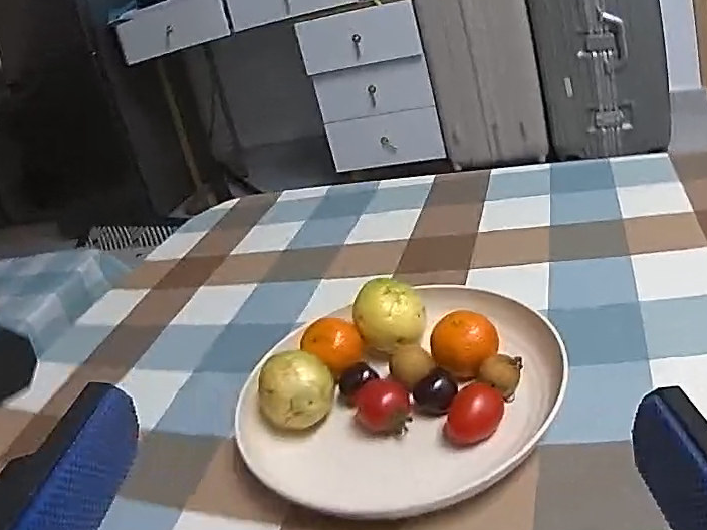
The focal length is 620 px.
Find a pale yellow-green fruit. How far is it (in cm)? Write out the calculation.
Location: (297, 384)
Endpoints: (296, 350), (296, 430)
Size in the image = 430 − 350 = 80 px
True size ≈ 5.0 cm
Depth = focal length × true size / size in the image = 620 × 5.0 / 80 = 38.8 cm
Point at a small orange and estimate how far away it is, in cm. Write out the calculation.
Location: (465, 339)
Endpoints: (439, 365), (485, 317)
Size in the image = √((485 − 439)² + (365 − 317)²) = 66 px
True size ≈ 4.2 cm
Depth = focal length × true size / size in the image = 620 × 4.2 / 66 = 39.5 cm
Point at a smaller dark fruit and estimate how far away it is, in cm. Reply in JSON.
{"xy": [432, 393], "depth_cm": 36.4}
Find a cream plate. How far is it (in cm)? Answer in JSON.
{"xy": [342, 471], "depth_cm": 34.2}
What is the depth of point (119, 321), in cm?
58.6
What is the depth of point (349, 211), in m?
0.705
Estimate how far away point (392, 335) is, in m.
0.413
